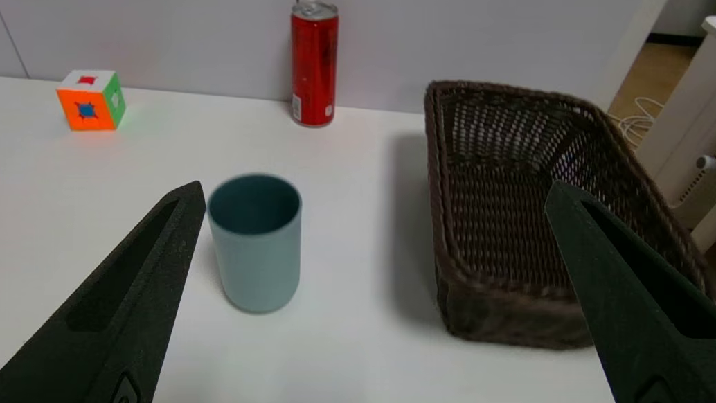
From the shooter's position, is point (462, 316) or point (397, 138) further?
point (397, 138)

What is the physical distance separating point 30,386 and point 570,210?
0.393ft

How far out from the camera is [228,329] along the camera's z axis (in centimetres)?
37.2

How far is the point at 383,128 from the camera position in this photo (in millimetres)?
626

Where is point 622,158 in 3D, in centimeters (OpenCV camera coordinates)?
(25.0, -4.0, 44.0)

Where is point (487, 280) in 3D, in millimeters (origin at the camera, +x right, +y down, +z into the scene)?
(84, 52, 299)

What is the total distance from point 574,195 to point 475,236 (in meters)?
0.354

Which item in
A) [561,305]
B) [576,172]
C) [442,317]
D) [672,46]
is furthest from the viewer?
[672,46]

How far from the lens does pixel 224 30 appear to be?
58.3cm

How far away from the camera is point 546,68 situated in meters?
0.611

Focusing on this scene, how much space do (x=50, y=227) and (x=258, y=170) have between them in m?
0.223

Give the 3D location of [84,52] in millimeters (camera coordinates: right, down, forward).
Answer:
(-376, -204, 606)

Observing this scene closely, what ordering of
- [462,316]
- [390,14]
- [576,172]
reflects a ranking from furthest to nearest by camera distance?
[390,14] > [576,172] > [462,316]

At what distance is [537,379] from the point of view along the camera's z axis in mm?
371

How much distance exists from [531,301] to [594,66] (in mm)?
441

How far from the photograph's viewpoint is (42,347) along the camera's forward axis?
0.230 feet

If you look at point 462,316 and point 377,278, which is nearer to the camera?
point 462,316

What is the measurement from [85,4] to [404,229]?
0.491 m

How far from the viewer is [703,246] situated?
1.190m

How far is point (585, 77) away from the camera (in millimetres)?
618

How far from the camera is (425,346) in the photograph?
382 mm

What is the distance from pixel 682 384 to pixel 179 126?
595mm

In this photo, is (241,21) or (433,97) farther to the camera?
(241,21)
